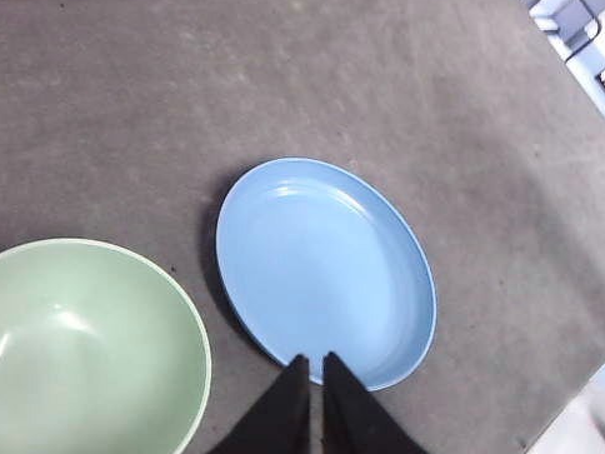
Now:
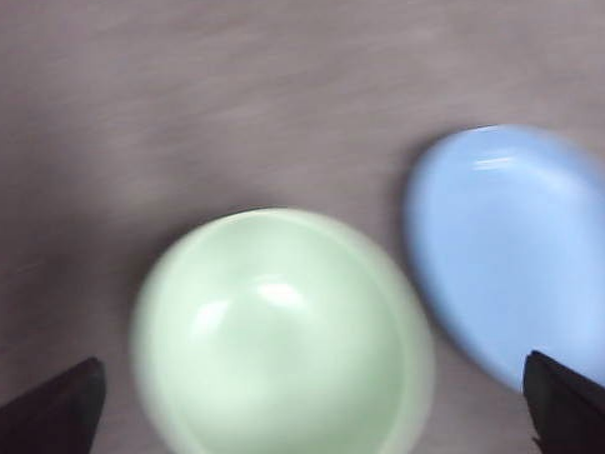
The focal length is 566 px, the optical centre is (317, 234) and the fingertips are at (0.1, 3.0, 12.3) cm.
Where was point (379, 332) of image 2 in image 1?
[179, 349]
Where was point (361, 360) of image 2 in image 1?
[161, 376]
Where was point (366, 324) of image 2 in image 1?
[165, 342]
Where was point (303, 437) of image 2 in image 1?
[99, 453]
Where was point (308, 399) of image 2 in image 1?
[104, 419]
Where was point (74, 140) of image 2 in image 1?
out of view
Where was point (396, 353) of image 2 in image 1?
[195, 363]
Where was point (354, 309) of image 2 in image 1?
[152, 329]
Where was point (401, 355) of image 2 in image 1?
[199, 365]
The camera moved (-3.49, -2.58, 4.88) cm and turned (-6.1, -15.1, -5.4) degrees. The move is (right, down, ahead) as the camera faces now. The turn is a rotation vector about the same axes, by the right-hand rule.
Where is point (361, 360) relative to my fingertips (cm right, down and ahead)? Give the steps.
Same point in image 1: (161, 376)
Lens distortion: small
Corrected for the turn = (161, 376) rotated by (6.1, 15.1, 5.4) degrees = (306, 302)
Parallax in y = 302 - 360 = -58 px
Pixels from centre = 302 - 234 = 68 px
Depth = (focal length × move down - pixels from centre × move ahead) / parallax = (566 × (-2.58) - 68 × 4.88) / (-58) = (-1460.28 - 331.84) / (-58) = -1792.12 / (-58) = 30.9 cm
Right of the camera = (x - centre x) × depth / focal length = (361 - 317) × 30.9 / 566 = 2.4 cm
Down from the camera = (y - centre y) × depth / focal length = (360 - 234) × 30.9 / 566 = 6.9 cm
Offset = (right, down, depth) - fingertips = (2.4, 6.9, 30.9) - (0.1, 3.0, 12.3) = (2.3, 3.9, 18.6) cm
Would closing now pinch that exact spot? no
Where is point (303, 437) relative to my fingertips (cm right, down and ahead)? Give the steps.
Same point in image 1: (99, 453)
Lens distortion: small
Corrected for the turn = (99, 453) rotated by (6.1, 15.1, 5.4) degrees = (247, 362)
Parallax in y = 362 - 437 = -75 px
Pixels from centre = 362 - 234 = 128 px
Depth = (focal length × move down - pixels from centre × move ahead) / parallax = (566 × (-2.58) - 128 × 4.88) / (-75) = (-1460.28 - 624.64) / (-75) = -2084.92 / (-75) = 27.8 cm
Right of the camera = (x - centre x) × depth / focal length = (303 - 317) × 27.8 / 566 = -0.7 cm
Down from the camera = (y - centre y) × depth / focal length = (437 - 234) × 27.8 / 566 = 10.0 cm
Offset = (right, down, depth) - fingertips = (-0.7, 10.0, 27.8) - (0.1, 3.0, 12.3) = (-0.8, 7.0, 15.5) cm
Would closing now pinch that exact spot? no
